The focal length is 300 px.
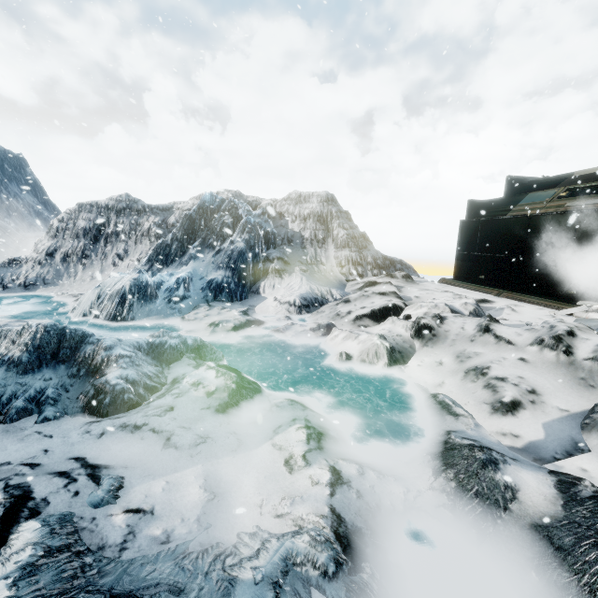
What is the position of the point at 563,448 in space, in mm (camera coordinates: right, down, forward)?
(3520, 1993, 3973)

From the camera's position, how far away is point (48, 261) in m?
15.7

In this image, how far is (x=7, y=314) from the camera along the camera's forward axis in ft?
36.9

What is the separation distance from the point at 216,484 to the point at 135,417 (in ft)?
6.04

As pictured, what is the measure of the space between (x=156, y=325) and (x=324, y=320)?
5.49 meters

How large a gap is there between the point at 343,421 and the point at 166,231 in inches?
665

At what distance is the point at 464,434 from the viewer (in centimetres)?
429

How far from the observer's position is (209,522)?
2.96 metres

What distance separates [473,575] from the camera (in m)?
2.78

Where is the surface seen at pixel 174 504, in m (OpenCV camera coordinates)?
(-1.30, 2.14, 3.12)

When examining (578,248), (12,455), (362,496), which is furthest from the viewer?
(578,248)

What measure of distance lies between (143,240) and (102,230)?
2.45 m

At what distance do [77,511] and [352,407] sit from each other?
4.09 metres

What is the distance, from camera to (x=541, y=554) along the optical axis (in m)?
2.75

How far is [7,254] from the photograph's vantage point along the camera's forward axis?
3064 cm

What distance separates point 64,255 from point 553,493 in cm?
2047

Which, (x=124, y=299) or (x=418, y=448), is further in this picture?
(x=124, y=299)

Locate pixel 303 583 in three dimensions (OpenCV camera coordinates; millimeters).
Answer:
(34, 2303, 2420)

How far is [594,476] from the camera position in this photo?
11.9 feet

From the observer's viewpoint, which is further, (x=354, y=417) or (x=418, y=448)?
(x=354, y=417)

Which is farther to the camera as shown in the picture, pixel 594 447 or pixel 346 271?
pixel 346 271

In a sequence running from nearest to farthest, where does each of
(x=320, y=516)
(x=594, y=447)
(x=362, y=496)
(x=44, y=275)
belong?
(x=320, y=516) < (x=362, y=496) < (x=594, y=447) < (x=44, y=275)

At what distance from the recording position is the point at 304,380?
659 cm
